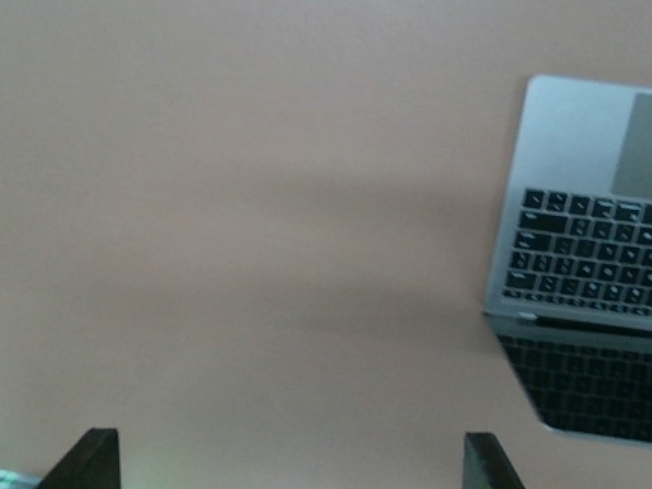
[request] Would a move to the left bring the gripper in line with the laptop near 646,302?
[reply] no
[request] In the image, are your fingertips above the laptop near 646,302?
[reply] No.
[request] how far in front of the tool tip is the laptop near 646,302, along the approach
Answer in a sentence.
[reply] Measured along the approach axis, the fingertips are short of the laptop near 646,302 by 13.5 inches.
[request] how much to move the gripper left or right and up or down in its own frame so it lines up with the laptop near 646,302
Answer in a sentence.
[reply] The sideways and vertical offset from the gripper's axis to the laptop near 646,302 is 11.3 inches to the right and 1.5 inches down.
